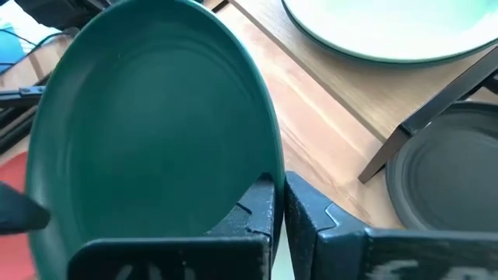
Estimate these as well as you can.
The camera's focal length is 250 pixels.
**Question:** Starting at the round dark plate located at (441, 171) in the picture, would you move down or up to reach the off-white plate located at (403, 31)?
**Answer:** Up

**Question:** What sideways direction in this view does the round dark plate located at (441, 171) need to be moved for it to be in line with the gripper?
**Answer:** Left

**Question:** Quick one: left or right to back the gripper off from the off-white plate located at (403, 31)?
**Answer:** Left

**Question:** With respect to the camera, is the off-white plate located at (403, 31) moved farther or closer when it's brought to the round dark plate located at (441, 171)?
**Answer:** Farther

